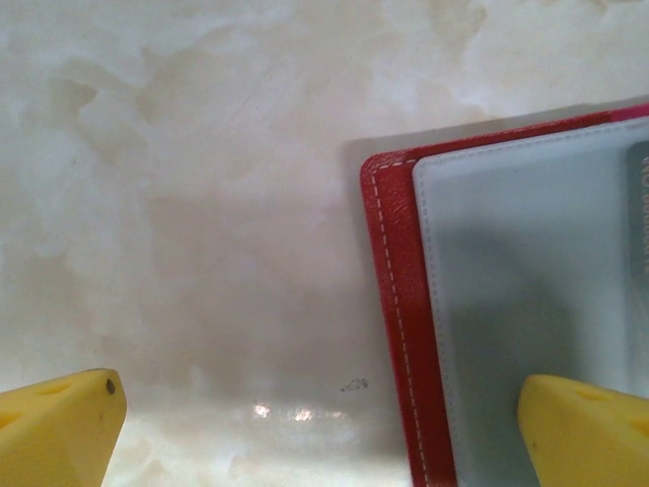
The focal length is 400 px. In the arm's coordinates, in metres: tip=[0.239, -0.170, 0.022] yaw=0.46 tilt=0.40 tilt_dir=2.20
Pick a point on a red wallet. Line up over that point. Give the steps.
Red wallet: pixel (386, 172)
Where the gripper would land: (324, 372)
Offset right in the image ≈ 0.016 m
Offset up in the image ≈ 0.052 m
Image right, in the arm's axes = (cos(yaw), sin(yaw)) = (cos(0.46), sin(0.46)) = (0.896, 0.444)
Image up, in the arm's axes = (-sin(yaw), cos(yaw)) = (-0.444, 0.896)
Move = offset right × image right + offset up × image up = 0.016 × (0.896, 0.444) + 0.052 × (-0.444, 0.896) = (-0.009, 0.054) m
Goal = tip + move = (0.239, -0.170) + (-0.009, 0.054) = (0.230, -0.116) m
Length of the move = √((-0.009)² + 0.054²) = 0.055 m
Lined up before moving (within 0.02 m)? 0.055 ≥ 0.02, so no
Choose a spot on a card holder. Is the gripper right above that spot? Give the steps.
Card holder: pixel (532, 225)
Where the gripper would land: (324, 372)
Offset right in the image ≈ 0.051 m
Offset up in the image ≈ 0.040 m
Image right, in the arm's axes = (cos(yaw), sin(yaw)) = (cos(0.46), sin(0.46)) = (0.896, 0.444)
Image up, in the arm's axes = (-sin(yaw), cos(yaw)) = (-0.444, 0.896)
Move = offset right × image right + offset up × image up = 0.051 × (0.896, 0.444) + 0.040 × (-0.444, 0.896) = (0.028, 0.058) m
Goal = tip + move = (0.239, -0.170) + (0.028, 0.058) = (0.267, -0.112) m
Length of the move = √(0.028² + 0.058²) = 0.064 m
Lined up (within 0.02 m)? 0.064 ≥ 0.02, so no
